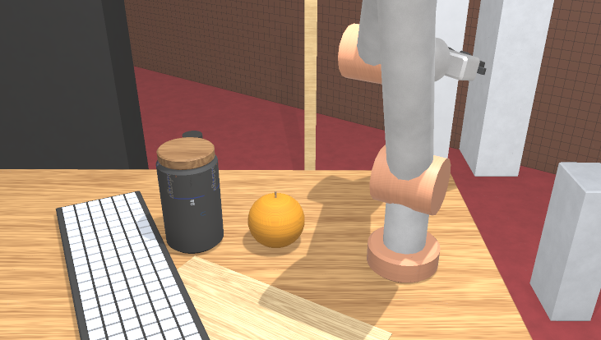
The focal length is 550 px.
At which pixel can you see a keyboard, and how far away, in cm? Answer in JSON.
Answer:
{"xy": [131, 294], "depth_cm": 69.0}

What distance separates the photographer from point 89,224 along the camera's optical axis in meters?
0.828

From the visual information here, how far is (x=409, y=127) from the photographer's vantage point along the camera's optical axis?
0.620 metres

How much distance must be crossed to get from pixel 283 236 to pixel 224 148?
2.241m

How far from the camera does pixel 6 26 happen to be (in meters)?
2.048

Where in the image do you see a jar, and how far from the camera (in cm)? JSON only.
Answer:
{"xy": [190, 195], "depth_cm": 74.0}

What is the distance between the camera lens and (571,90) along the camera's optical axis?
250.4 centimetres

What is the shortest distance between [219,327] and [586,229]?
1.336 m

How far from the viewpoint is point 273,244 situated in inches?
30.49

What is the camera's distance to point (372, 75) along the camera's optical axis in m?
0.744

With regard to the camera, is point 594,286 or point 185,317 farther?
point 594,286

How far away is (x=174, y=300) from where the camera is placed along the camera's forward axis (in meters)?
0.676

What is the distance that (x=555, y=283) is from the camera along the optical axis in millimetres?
1740

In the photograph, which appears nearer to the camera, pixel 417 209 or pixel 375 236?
pixel 417 209

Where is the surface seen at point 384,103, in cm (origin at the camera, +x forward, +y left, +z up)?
(62.7, -9.5, 7.6)

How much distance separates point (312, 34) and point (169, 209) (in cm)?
135.1

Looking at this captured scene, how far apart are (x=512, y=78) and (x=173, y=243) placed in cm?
206.4

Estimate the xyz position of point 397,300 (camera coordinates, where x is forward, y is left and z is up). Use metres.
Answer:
(0.701, -0.123, -0.166)

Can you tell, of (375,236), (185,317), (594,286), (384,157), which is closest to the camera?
(185,317)
